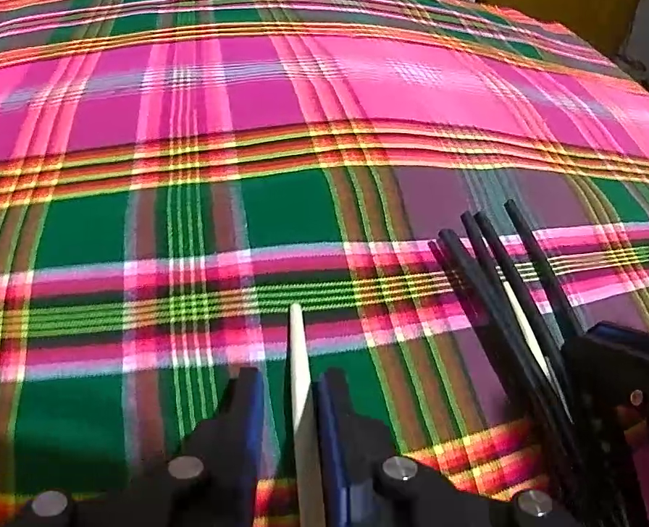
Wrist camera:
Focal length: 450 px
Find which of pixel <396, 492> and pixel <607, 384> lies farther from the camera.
pixel <607, 384>
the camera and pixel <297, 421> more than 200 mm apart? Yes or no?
No
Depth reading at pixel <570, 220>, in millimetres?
196
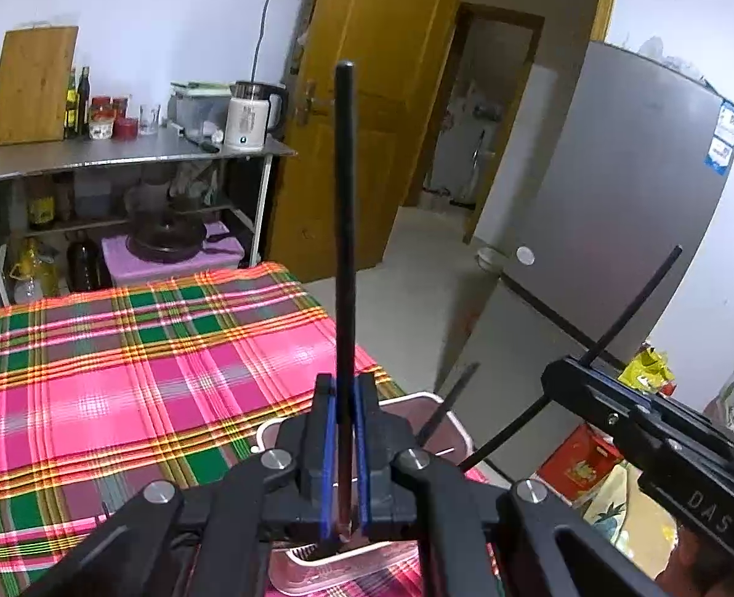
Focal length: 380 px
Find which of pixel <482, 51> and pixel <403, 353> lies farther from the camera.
pixel <482, 51>
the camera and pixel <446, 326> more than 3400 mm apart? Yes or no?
No
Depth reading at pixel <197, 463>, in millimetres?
319
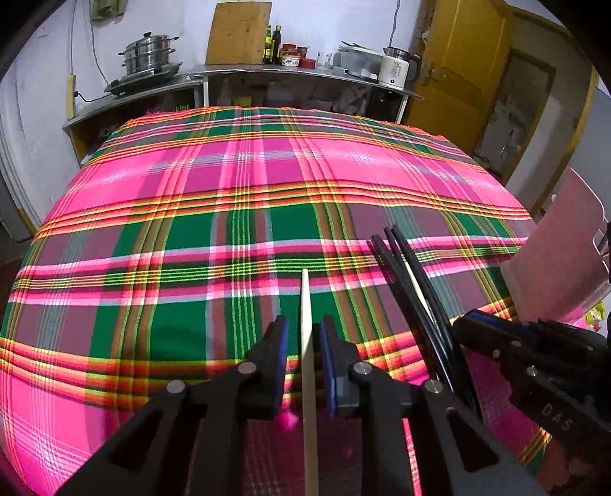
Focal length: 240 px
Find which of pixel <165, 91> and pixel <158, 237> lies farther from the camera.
pixel <165, 91>
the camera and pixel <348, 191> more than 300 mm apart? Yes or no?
No
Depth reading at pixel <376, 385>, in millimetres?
68
